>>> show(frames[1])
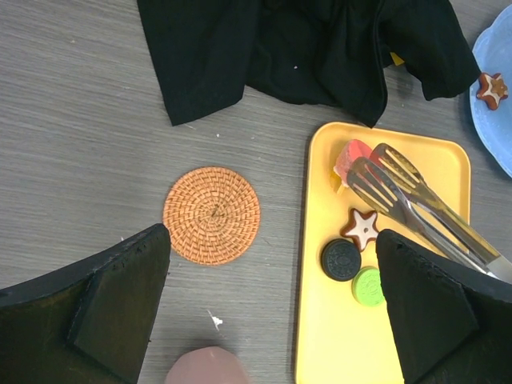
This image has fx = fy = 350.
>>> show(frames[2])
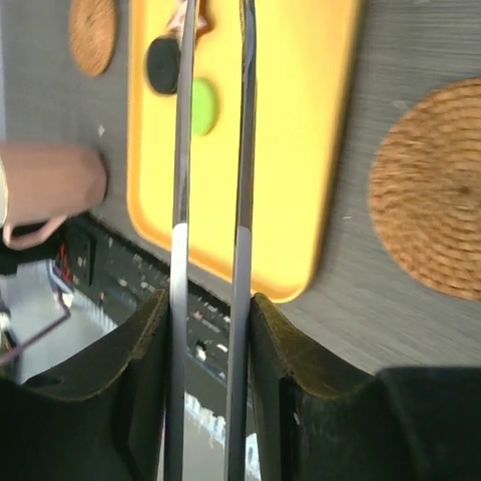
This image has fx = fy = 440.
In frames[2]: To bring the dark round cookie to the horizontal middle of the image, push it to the right.
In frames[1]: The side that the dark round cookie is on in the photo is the right.
